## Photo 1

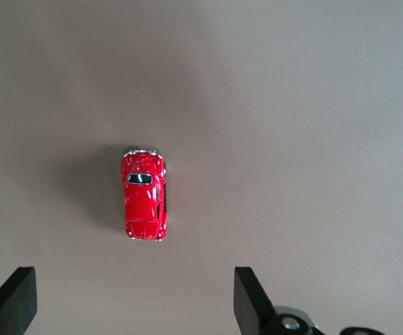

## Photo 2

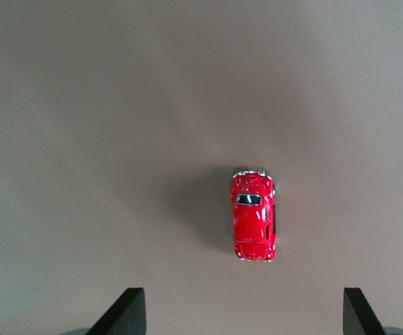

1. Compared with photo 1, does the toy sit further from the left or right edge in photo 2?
left
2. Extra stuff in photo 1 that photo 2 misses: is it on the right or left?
right
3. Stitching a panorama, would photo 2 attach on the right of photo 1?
no
